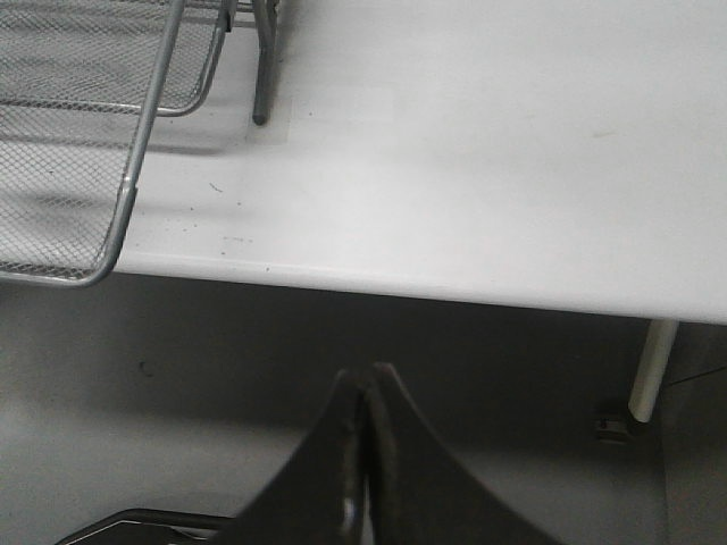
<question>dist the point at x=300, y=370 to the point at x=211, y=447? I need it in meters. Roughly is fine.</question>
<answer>Around 0.21 meters, point to point.</answer>
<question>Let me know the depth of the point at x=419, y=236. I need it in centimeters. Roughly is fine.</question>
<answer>It's about 37 centimeters away.</answer>
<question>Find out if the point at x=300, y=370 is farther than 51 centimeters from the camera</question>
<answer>yes</answer>
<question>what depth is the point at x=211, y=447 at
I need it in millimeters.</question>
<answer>Looks like 1023 millimeters.</answer>
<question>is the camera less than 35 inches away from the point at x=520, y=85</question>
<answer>yes</answer>
